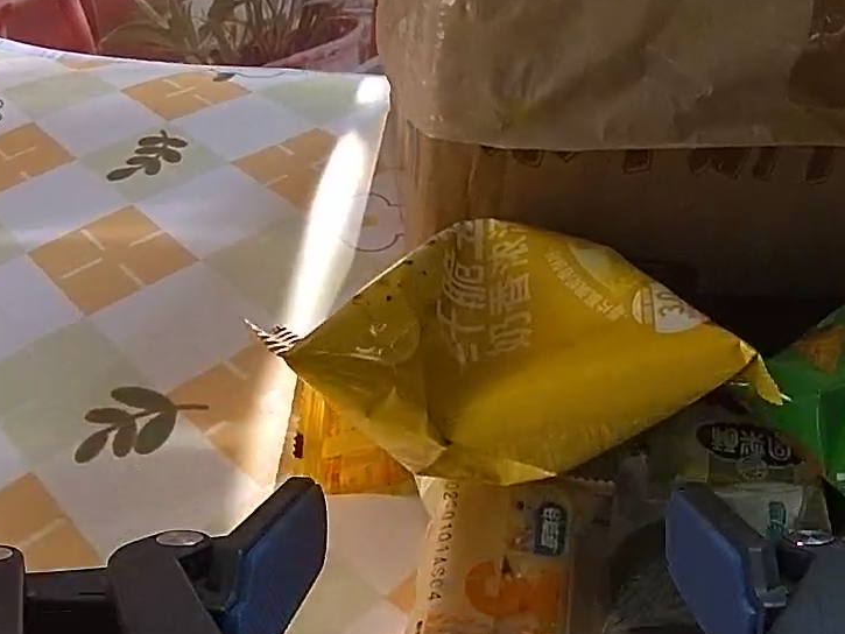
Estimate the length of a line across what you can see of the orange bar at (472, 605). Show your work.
Physical span ≈ 3.9 cm
Edges: (418, 595), (569, 625)
Span in pixels = sqrt((569 - 418)^2 + (625 - 595)^2) = 154 px
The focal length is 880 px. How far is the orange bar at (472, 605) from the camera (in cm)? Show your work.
Depth = focal length * physical span / span in pixels = 880 * 3.9 / 154 = 22.3 cm
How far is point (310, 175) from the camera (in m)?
0.40
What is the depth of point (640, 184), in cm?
26.6
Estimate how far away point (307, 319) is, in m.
0.32
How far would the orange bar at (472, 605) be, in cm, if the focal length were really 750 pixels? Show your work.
Depth = focal length * physical span / span in pixels = 750 * 3.9 / 154 = 19.0 cm
